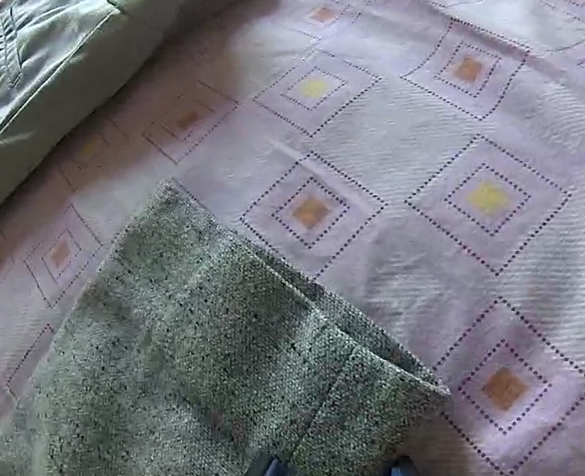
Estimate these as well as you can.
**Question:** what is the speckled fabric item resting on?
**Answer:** it's on a pale lilac sheet with a pattern of dotted squares.

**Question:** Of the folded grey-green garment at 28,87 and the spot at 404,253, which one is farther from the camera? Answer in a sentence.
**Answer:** Of the spot at 404,253 and the folded grey-green garment at 28,87, the more distant from the viewpoint is the folded grey-green garment at 28,87.

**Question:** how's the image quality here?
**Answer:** it's a bit soft and grainy, with fairly dim, uneven light.

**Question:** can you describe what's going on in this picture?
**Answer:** a speckled grey-green piece of fabric with an open end is lying on a pale lilac sheet patterned with dotted squares and orange or yellow centers. another light green cloth item is in the top left corner. dark tips, probably from the gripper, poke in at the bottom edge.

